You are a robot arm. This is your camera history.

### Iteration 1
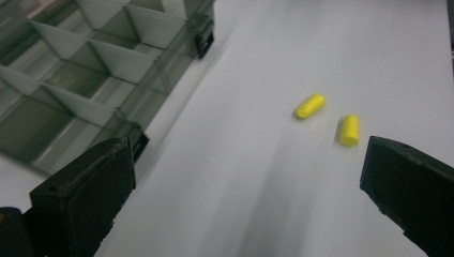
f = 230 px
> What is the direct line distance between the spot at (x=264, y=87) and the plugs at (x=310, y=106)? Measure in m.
0.045

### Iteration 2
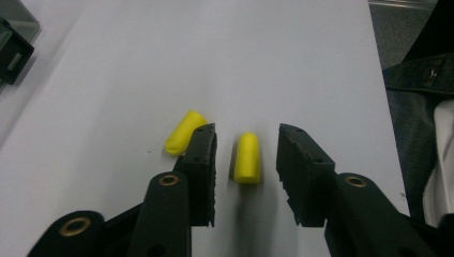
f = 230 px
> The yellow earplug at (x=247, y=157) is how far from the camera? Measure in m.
0.110
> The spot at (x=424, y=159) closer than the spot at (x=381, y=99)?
No
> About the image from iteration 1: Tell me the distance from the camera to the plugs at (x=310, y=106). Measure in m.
0.183

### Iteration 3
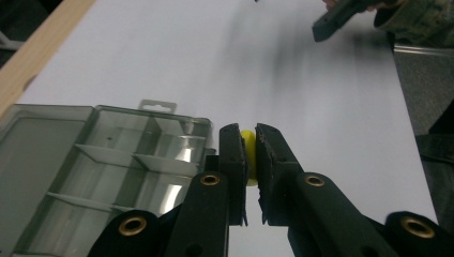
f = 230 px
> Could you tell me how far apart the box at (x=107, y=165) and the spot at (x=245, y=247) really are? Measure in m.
0.173

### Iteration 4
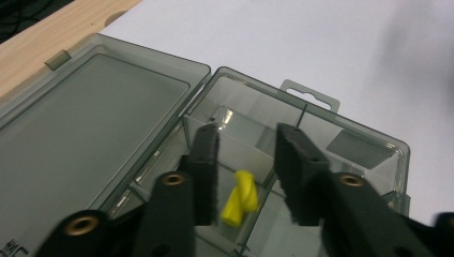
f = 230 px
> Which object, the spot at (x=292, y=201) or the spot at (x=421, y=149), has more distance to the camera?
spot at (x=421, y=149)
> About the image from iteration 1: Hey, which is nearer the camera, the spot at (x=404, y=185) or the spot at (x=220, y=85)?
spot at (x=404, y=185)
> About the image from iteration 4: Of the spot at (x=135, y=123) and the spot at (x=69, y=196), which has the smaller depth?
spot at (x=69, y=196)
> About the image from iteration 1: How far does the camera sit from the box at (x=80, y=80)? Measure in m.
0.186
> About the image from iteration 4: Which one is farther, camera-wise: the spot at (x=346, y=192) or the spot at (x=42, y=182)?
spot at (x=42, y=182)
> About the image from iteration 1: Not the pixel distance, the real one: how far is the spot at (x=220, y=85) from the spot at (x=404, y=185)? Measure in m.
0.162
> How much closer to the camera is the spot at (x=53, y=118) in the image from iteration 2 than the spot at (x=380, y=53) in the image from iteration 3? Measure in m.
0.199
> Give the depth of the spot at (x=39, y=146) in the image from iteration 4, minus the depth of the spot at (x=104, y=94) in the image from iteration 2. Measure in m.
0.028
